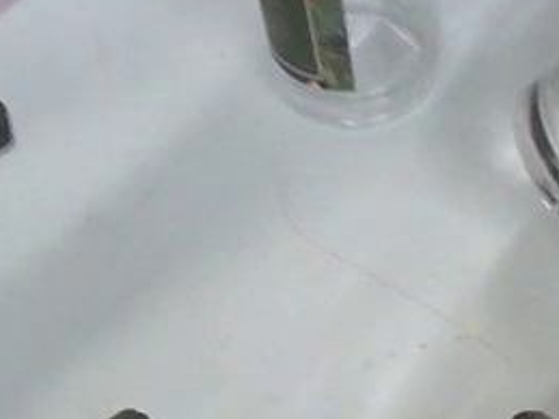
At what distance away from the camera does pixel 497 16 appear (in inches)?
21.47

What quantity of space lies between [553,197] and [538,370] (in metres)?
0.081

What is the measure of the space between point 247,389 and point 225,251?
0.079 metres

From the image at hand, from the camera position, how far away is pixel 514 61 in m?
0.523

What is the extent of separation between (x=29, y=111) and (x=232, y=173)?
135mm

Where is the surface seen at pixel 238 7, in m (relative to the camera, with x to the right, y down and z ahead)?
(-0.024, -0.120, 0.581)

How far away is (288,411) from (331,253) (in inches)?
3.42

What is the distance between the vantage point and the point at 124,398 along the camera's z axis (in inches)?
17.24

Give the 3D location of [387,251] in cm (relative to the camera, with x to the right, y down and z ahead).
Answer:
(5.4, 2.2, 46.3)

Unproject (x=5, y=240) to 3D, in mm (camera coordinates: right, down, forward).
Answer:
(-145, 18, 504)

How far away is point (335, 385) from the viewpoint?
42.4 cm

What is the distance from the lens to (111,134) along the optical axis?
1.760 ft

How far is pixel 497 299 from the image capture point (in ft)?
1.435

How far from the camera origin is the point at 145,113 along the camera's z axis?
54.1cm

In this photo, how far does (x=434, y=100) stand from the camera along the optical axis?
515 mm

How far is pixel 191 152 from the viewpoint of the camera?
1.707 ft

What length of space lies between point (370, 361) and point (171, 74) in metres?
0.222

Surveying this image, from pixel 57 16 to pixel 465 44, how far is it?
0.827ft
